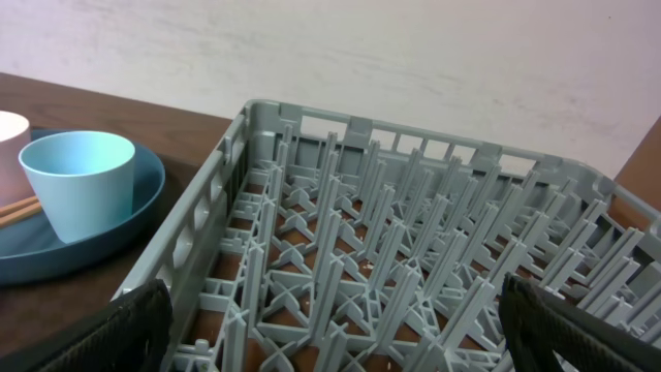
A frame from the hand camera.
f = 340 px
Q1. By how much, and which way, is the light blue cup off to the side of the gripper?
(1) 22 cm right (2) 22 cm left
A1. (2)

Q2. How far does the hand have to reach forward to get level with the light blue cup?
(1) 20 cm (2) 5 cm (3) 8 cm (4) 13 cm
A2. (1)

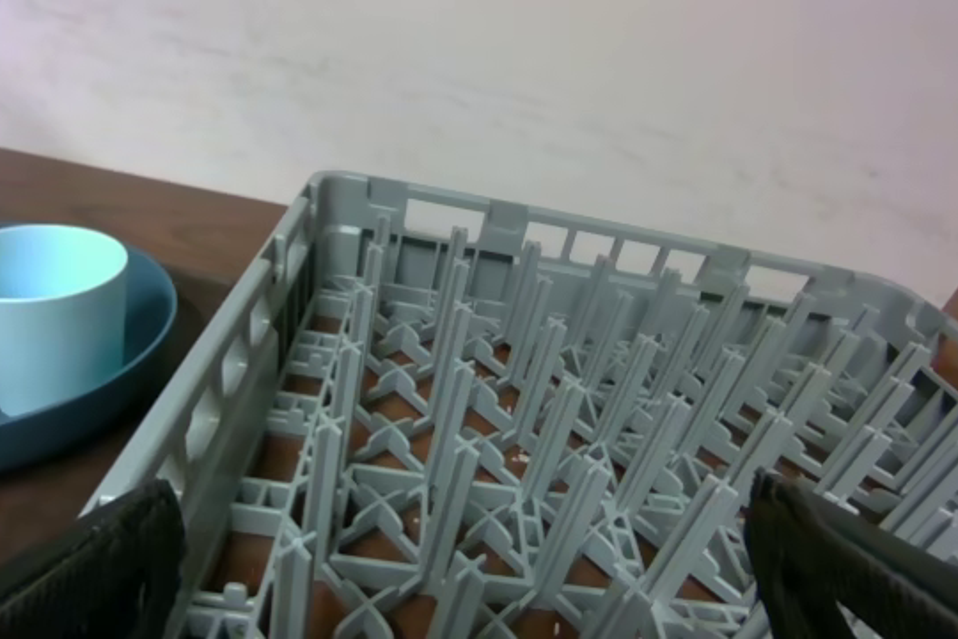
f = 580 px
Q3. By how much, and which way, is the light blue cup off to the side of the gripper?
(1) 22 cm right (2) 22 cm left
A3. (2)

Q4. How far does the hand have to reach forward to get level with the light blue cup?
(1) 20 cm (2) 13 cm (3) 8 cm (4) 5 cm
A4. (1)

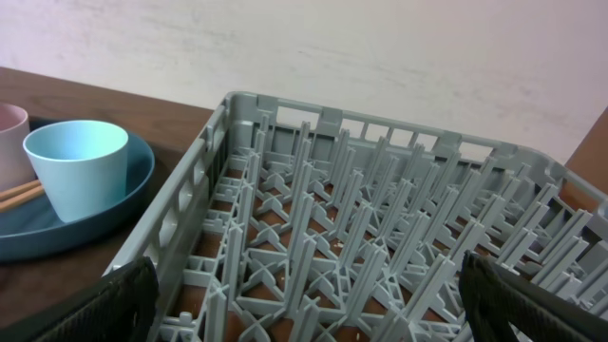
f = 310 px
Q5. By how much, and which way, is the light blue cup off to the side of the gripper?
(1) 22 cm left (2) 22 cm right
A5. (1)

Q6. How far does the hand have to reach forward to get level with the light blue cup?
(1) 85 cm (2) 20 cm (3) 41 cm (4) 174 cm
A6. (2)

